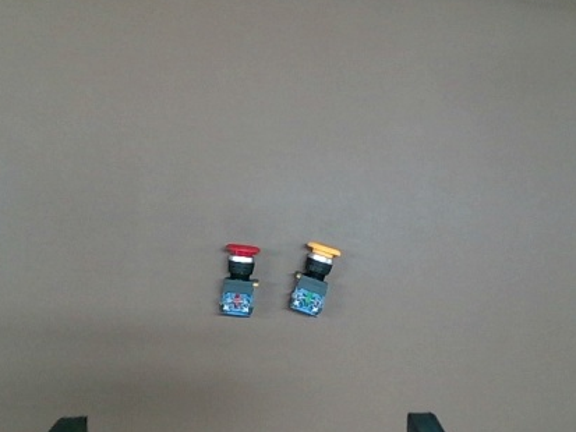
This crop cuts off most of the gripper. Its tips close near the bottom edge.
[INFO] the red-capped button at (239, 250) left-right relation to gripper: left
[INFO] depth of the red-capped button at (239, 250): 594 mm
